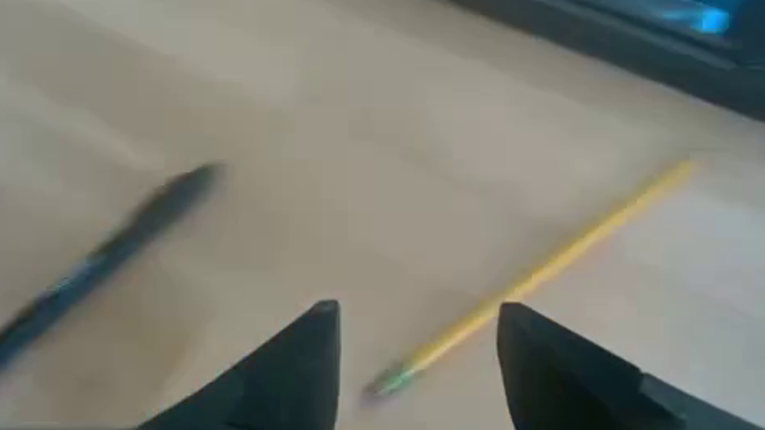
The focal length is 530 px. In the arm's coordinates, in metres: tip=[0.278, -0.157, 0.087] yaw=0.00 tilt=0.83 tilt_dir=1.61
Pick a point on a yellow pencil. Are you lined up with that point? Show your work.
Yellow pencil: at (404, 370)
Going straight down, the gripper lands at: (415, 415)
Gap right in the picture: about -0.004 m
Gap up in the picture: about 0.017 m
Picture right, in the arm's axes = (cos(yaw), sin(yaw)) = (cos(0.00), sin(0.00)) = (1.000, 0.000)
Picture up, in the arm's axes = (-sin(yaw), cos(yaw)) = (0.000, 1.000)
Move = gap right * picture right + gap up * picture up = -0.004 * (1.000, 0.000) + 0.017 * (0.000, 1.000) = (-0.004, 0.017) m
New position = tip + move = (0.278, -0.157) + (-0.004, 0.017) = (0.274, -0.140) m
Distance to move = sqrt((-0.004)^2 + 0.017^2) = 0.017 m
Lined up (within 0.02 m)? 0.017 < 0.02, so yes
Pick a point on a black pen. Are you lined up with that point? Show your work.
Black pen: at (186, 187)
Going straight down, the gripper lands at: (415, 415)
Gap right in the picture: about -0.099 m
Gap up in the picture: about 0.097 m
Picture right, in the arm's axes = (cos(yaw), sin(yaw)) = (cos(0.00), sin(0.00)) = (1.000, 0.000)
Picture up, in the arm's axes = (-sin(yaw), cos(yaw)) = (0.000, 1.000)
Move = gap right * picture right + gap up * picture up = -0.099 * (1.000, 0.000) + 0.097 * (0.000, 1.000) = (-0.099, 0.097) m
New position = tip + move = (0.278, -0.157) + (-0.099, 0.097) = (0.179, -0.060) m
Distance to move = sqrt((-0.099)^2 + 0.097^2) = 0.139 m
Lined up (within 0.02 m)? 0.139 >= 0.02, so no
